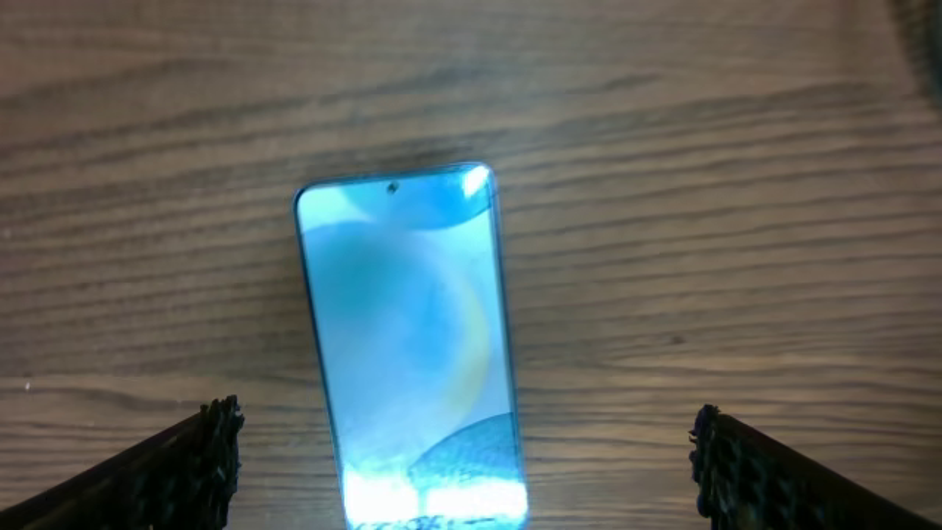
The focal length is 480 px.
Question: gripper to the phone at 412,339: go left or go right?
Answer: Left, as far as I can tell.

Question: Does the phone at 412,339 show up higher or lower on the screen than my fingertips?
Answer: In the frame, the phone at 412,339 appears higher than the fingertips.

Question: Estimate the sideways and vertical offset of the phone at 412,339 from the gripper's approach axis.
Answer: It's 0.9in left and 1.4in down.

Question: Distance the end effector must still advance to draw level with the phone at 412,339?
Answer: Roughly 3.3in.

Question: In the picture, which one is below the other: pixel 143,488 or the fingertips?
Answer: In the picture, pixel 143,488 is below the fingertips.

